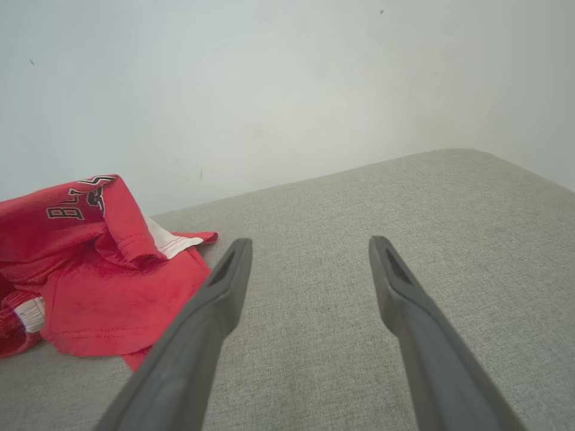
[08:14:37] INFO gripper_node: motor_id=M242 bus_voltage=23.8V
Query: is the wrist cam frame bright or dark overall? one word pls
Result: Bright
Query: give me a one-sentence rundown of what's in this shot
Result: Two dark gripper fingers reach over a grey fabric-like surface, with a crumpled red garment with dark lettering and white parts on the left and a plain pale wall behind.
Query: Nearer to camera: pixel [303, 315], or pixel [524, 41]? Answer in JSON.
Result: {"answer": "pixel [303, 315]"}
Query: please estimate depth for pixel [166, 272]
[inches] Answer in JSON.
Result: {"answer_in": 9.3}
Query: camera to pixel [96, 111] distance pls
[inches] Answer in JSON.
Result: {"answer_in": 21.7}
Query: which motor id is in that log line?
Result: The motor id is M242.
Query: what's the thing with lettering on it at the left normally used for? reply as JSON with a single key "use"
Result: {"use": "wearing as clothing"}
